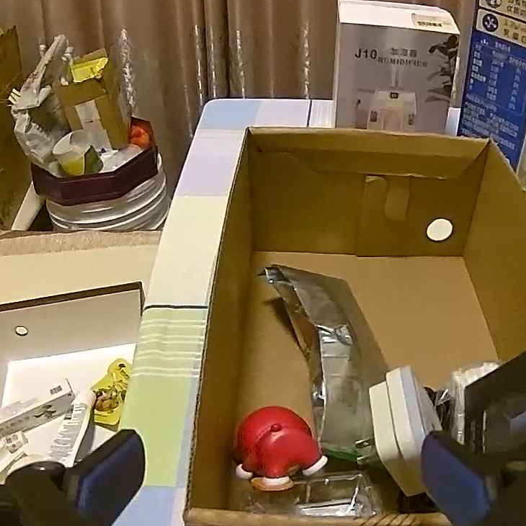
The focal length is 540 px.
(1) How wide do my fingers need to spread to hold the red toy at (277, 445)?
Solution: 4.9cm
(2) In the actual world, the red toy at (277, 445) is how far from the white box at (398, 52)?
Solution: 44.7cm
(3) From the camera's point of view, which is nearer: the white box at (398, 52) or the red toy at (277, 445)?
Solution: The red toy
